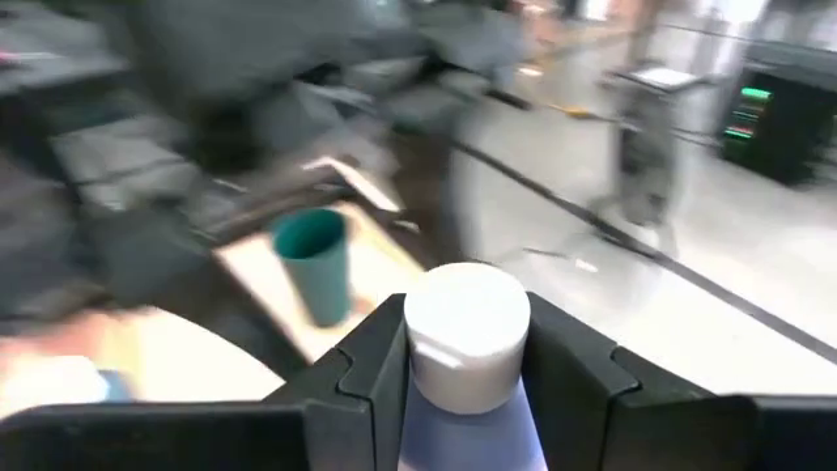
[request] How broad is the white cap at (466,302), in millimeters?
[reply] 24 millimeters
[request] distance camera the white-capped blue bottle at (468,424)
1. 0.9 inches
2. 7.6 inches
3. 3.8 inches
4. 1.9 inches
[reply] 3
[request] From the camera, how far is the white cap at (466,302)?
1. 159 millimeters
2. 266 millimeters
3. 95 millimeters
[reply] 3
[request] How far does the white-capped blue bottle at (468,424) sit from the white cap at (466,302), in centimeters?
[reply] 2.8 centimeters
